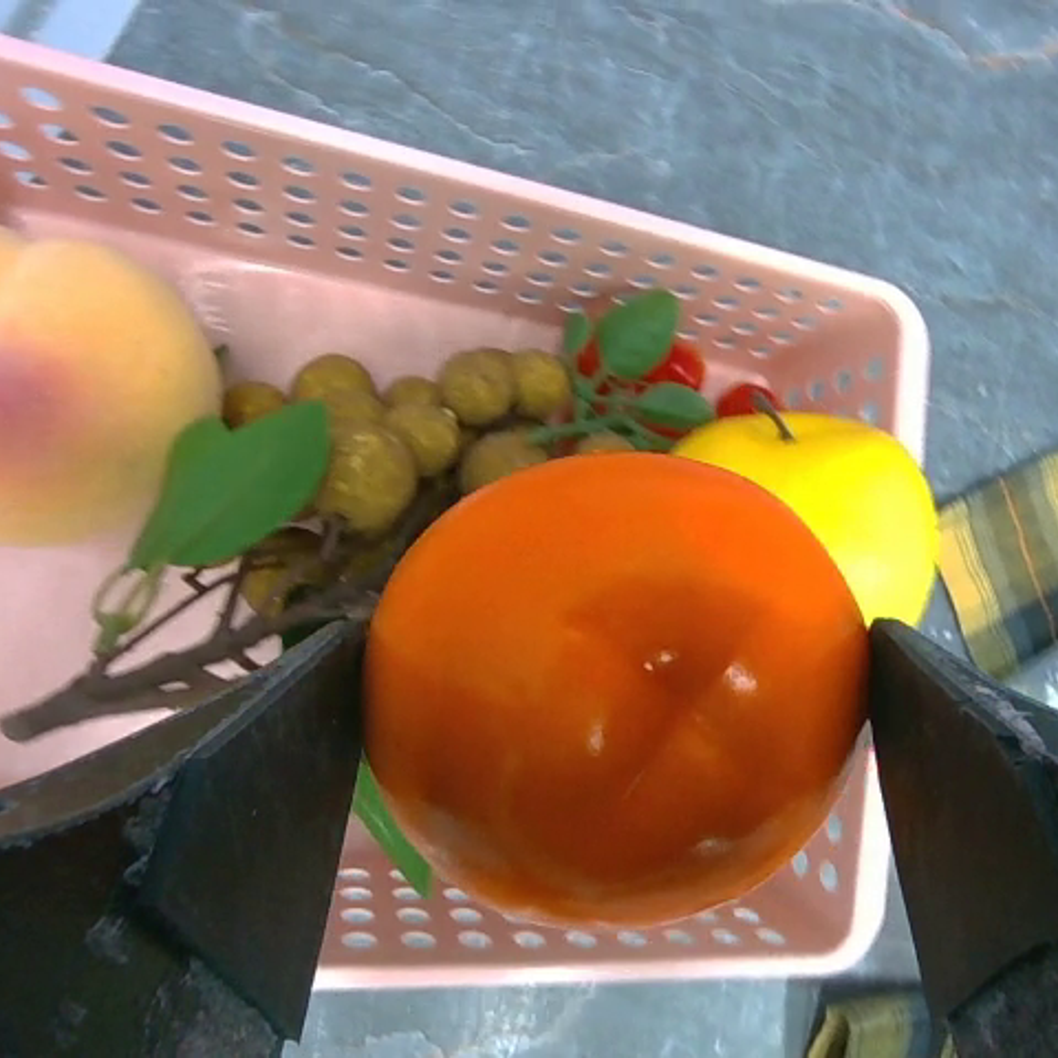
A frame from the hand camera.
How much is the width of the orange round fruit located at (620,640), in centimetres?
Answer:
about 7.6 cm
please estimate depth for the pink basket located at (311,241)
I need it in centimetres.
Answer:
about 26.8 cm
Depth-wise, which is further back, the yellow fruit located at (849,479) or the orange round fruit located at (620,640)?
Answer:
the yellow fruit
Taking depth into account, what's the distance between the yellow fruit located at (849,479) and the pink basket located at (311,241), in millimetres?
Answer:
about 182 mm
